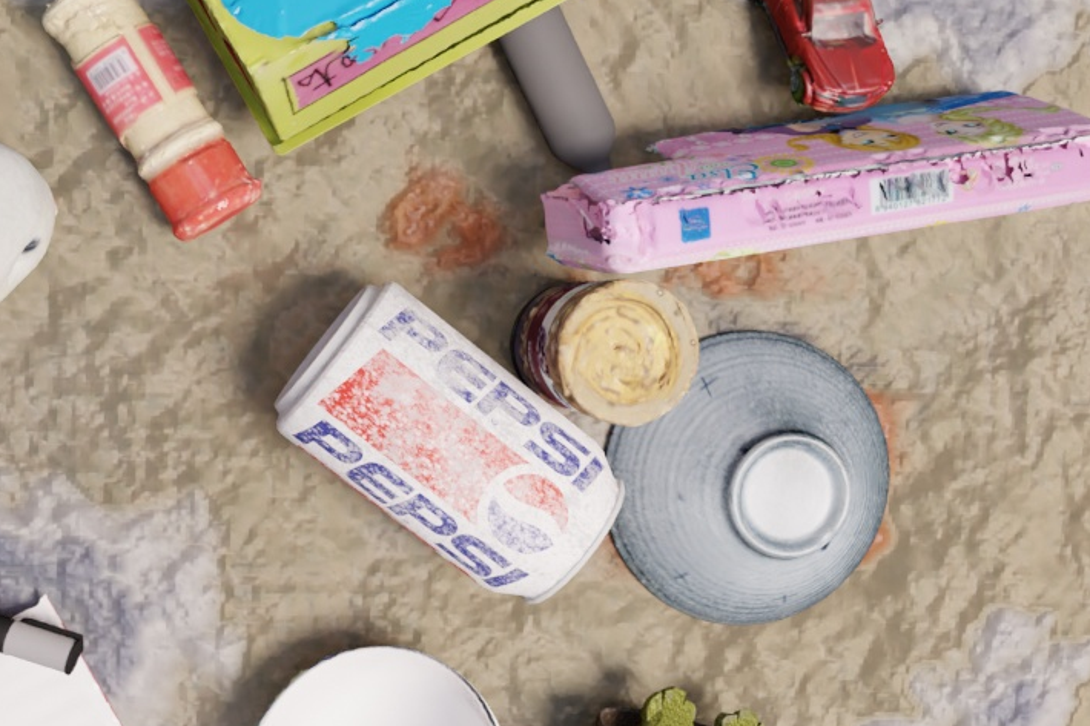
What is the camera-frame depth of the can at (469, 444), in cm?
58.9
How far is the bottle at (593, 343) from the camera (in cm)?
57.9
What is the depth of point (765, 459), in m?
0.59
